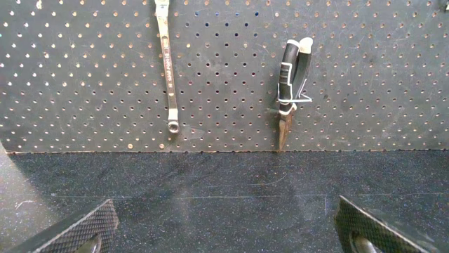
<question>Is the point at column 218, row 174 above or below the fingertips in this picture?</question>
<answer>above</answer>
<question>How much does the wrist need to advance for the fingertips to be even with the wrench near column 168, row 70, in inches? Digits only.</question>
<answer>9.4</answer>
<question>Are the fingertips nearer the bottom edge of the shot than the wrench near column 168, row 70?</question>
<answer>yes</answer>
